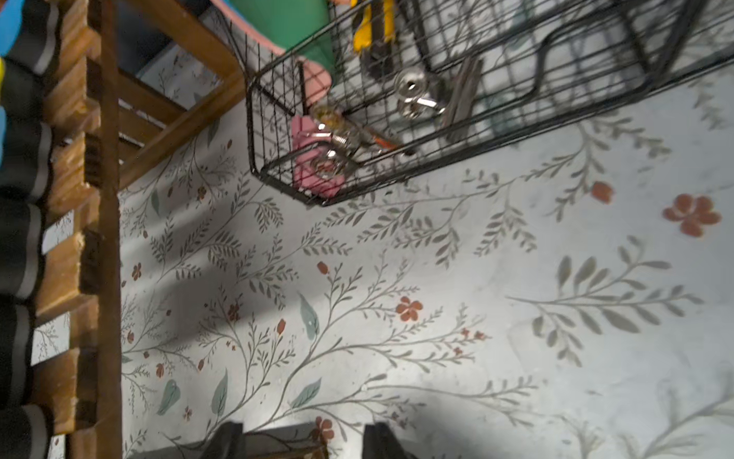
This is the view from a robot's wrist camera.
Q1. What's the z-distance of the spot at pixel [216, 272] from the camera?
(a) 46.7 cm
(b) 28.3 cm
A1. b

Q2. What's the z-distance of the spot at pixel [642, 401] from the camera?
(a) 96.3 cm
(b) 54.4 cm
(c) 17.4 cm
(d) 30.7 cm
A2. c

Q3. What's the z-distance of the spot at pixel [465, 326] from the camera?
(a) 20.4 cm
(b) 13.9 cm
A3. a

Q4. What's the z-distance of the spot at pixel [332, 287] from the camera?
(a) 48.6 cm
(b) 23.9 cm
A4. b

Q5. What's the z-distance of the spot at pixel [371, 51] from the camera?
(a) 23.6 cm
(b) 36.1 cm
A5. a

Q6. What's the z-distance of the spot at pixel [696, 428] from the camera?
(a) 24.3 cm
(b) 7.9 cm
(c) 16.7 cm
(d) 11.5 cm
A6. c

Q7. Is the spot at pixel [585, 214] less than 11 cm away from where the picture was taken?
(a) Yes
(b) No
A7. b

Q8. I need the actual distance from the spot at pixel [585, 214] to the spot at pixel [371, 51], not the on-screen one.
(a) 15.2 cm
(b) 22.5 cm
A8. a

